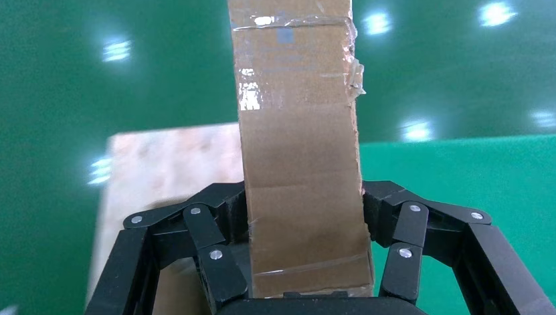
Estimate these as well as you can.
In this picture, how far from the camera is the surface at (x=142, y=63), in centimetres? Around 66.7 centimetres.
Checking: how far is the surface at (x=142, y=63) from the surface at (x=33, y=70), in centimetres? Just about 25.1 centimetres.
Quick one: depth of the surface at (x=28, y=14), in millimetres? Its depth is about 705 millimetres.
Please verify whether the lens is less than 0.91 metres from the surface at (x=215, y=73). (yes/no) yes
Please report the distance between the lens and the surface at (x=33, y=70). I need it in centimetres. 66.8 centimetres.
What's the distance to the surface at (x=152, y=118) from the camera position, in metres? Looks like 0.634 metres.
